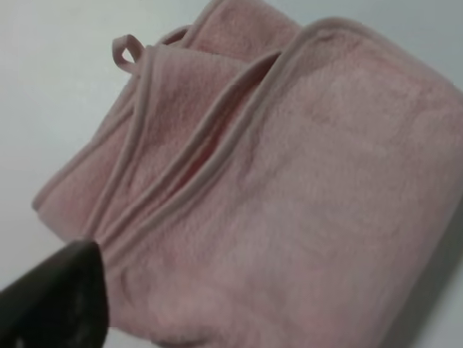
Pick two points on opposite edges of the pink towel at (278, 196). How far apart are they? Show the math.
Real size ≈ 19.3 cm
Endpoints: (110, 110), (420, 269)
Size in the image = √((420 - 110)² + (269 - 110)²) = 348 px
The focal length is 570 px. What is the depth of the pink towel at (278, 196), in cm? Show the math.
Depth = focal length × real size / size in the image = 570 × 19.3 / 348 = 31.6 cm
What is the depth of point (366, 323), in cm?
26.4
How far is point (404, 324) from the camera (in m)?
0.312
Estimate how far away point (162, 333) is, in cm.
26.0
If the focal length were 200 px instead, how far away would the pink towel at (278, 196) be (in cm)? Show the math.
Depth = focal length × real size / size in the image = 200 × 19.3 / 348 = 11.1 cm
